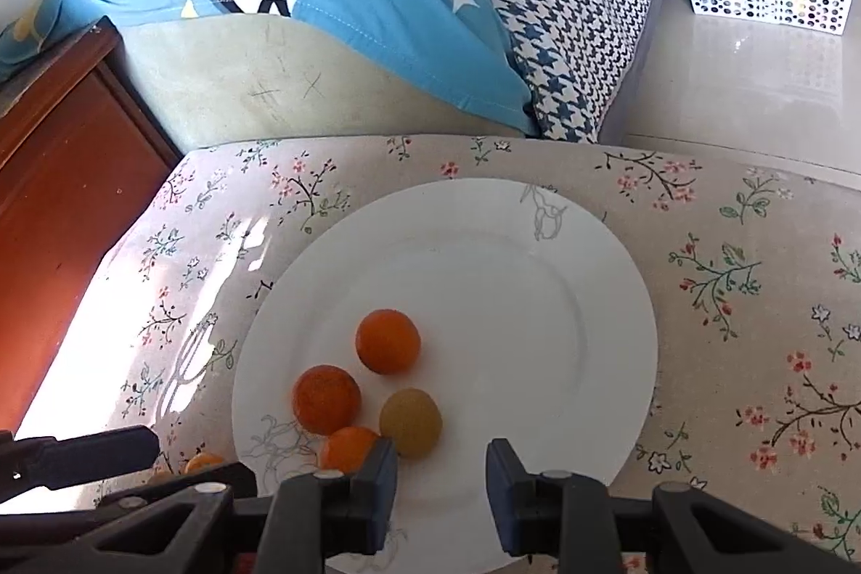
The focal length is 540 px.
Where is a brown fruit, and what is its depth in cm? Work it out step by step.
Location: (410, 423)
Endpoints: (389, 397), (434, 448)
Size in the image = sqrt((434 - 389)^2 + (448 - 397)^2) = 68 px
Actual size: about 2.7 cm
Depth = focal length * actual size / size in the image = 540 * 2.7 / 68 = 21.4 cm
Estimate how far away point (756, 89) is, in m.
0.758
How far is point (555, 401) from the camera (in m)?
0.219
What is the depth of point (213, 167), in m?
0.411
